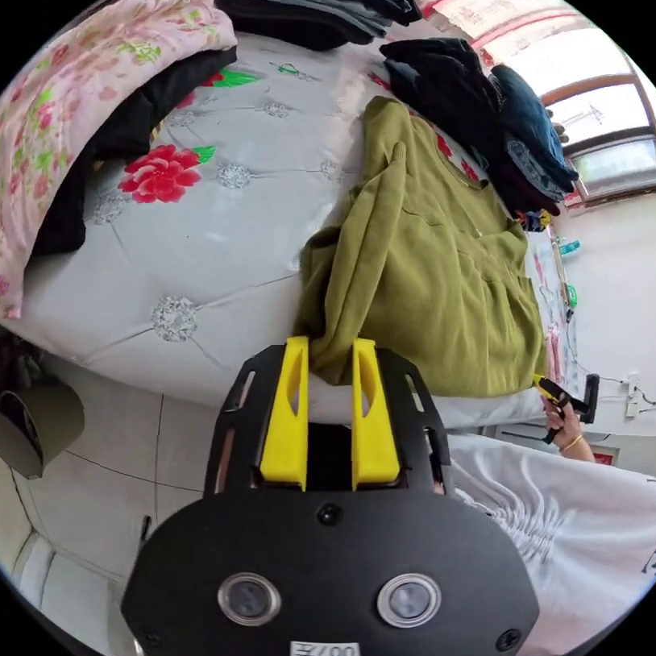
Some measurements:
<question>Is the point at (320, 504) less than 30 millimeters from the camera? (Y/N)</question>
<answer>N.</answer>
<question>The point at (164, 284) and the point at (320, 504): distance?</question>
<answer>195 millimeters.</answer>
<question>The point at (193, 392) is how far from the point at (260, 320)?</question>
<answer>92 millimeters.</answer>
